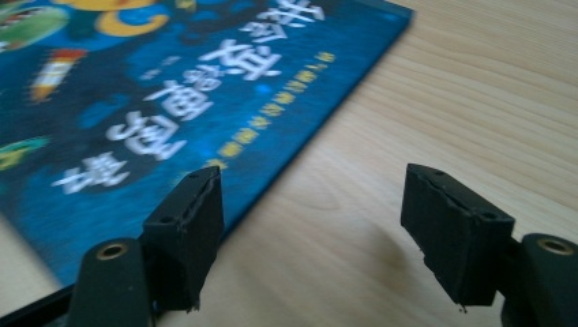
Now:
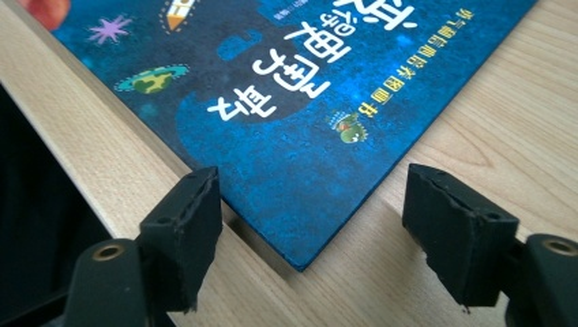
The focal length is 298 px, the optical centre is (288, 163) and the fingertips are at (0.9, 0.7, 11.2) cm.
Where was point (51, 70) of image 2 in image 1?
out of view
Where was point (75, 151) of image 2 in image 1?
out of view
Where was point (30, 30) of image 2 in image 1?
out of view
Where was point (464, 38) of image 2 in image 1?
[321, 81]
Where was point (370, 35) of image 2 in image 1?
[232, 87]
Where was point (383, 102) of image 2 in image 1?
[234, 156]
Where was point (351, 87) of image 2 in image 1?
[203, 144]
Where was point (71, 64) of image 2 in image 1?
out of view
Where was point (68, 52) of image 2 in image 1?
out of view
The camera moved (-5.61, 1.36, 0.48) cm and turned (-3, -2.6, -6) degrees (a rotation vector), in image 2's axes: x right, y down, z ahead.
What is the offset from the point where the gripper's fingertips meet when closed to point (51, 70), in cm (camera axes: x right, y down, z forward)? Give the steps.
Same point in image 1: out of view, so can't triangulate
Estimated depth ≈ 14.3 cm
Right of the camera = (x − centre x) × depth / focal length = (51 − 288) × 14.3 / 298 = -11.4 cm
Down from the camera = (y − centre y) × depth / focal length = (70 − 163) × 14.3 / 298 = -4.5 cm
From the fingertips = (right, down, depth) − fingertips = (-11.4, -4.5, 14.3) − (0.9, 0.7, 11.2) = (-12.3, -5.2, 3.1) cm
Between the fingers? no
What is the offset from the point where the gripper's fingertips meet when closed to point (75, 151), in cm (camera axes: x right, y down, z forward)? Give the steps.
Same point in image 1: out of view, so can't triangulate
Estimated depth ≈ 12.0 cm
Right of the camera = (x − centre x) × depth / focal length = (75 − 288) × 12.0 / 298 = -8.6 cm
Down from the camera = (y − centre y) × depth / focal length = (151 − 163) × 12.0 / 298 = -0.5 cm
From the fingertips = (right, down, depth) − fingertips = (-8.6, -0.5, 12.0) − (0.9, 0.7, 11.2) = (-9.5, -1.2, 0.8) cm
Between the fingers? no
